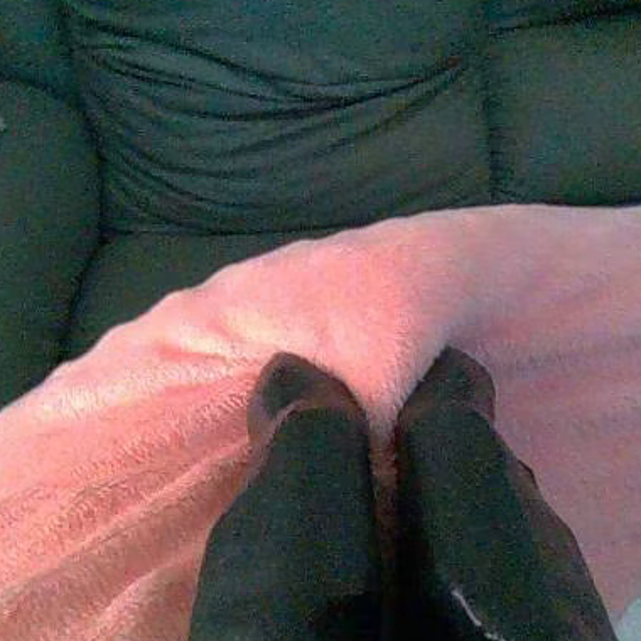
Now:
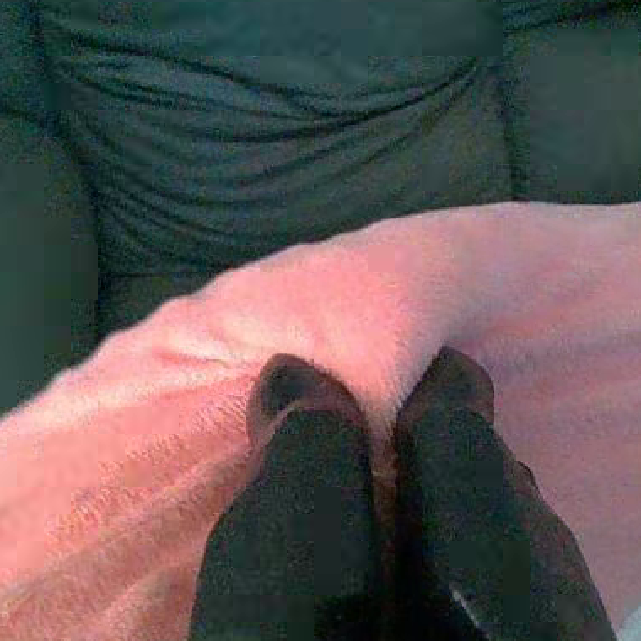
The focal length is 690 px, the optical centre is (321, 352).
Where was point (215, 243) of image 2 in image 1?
[204, 209]
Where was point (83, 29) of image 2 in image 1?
[98, 14]
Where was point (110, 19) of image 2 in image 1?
[120, 6]
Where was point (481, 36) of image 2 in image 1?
[468, 34]
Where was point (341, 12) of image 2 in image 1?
[326, 6]
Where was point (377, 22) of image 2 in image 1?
[360, 17]
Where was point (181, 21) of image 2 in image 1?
[180, 9]
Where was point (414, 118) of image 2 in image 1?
[395, 107]
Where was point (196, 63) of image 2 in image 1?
[192, 47]
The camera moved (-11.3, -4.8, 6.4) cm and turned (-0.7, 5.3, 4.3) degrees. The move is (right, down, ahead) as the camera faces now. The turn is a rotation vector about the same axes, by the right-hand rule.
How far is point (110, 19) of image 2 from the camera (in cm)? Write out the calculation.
Same point in image 1: (120, 6)
Lens distortion: small
Without the rotation = (120, 6) rotated by (0.7, -5.3, -4.3) degrees = (20, 3)
Disparity in x = 20 - 110 = -90 px
Pixels from centre = 20 - 321 = -301 px
Depth = (focal length * move right - pixels from centre * move ahead) / disparity = (690 * (-11.3) - (-301) * 6.4) / (-90) = (-7797 - (-1926.4)) / (-90) = -5870.6 / (-90) = 65.2 cm
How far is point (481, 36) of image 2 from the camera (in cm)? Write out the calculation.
Same point in image 1: (468, 34)
Lens distortion: small
Without the rotation = (468, 34) rotated by (0.7, -5.3, -4.3) degrees = (379, 20)
Disparity in x = 379 - 481 = -102 px
Pixels from centre = 379 - 321 = 58 px
Depth = (focal length * move right - pixels from centre * move ahead) / disparity = (690 * (-11.3) - 58 * 6.4) / (-102) = (-7797 - 371.2) / (-102) = -8168.2 / (-102) = 80.1 cm
